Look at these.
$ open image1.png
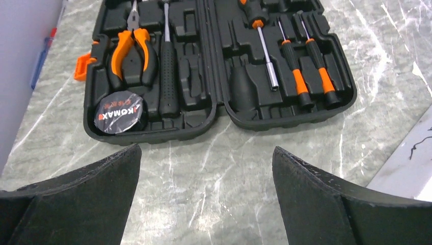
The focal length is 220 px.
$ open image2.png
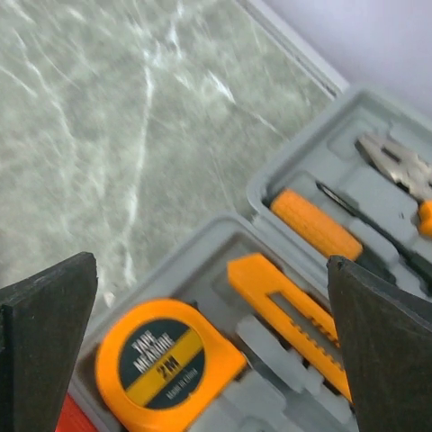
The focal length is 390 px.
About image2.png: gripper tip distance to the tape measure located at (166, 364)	0.063m.
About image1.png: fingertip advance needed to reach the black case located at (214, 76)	0.120m.
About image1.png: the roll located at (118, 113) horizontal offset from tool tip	Left 0.100m.
